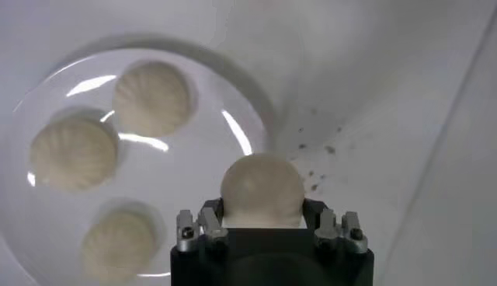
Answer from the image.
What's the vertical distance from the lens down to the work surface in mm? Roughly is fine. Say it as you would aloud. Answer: Three hundred sixty-four millimetres.
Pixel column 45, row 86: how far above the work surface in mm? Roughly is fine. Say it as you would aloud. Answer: Twenty-four millimetres.
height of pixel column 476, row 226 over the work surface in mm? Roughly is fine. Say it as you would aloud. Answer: Seventy-four millimetres.
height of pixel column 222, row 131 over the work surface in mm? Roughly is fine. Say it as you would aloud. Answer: Twenty-three millimetres.
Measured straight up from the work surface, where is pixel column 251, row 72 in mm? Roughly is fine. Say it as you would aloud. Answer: Zero millimetres.
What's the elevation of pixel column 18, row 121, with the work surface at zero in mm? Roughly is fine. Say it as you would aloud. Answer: Nineteen millimetres.
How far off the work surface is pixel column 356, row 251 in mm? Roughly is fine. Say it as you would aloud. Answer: Two hundred fifty-eight millimetres.
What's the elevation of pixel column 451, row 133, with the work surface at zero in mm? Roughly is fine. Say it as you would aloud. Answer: Thirty-one millimetres.
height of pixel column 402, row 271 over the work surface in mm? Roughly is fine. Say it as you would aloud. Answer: Twenty millimetres.
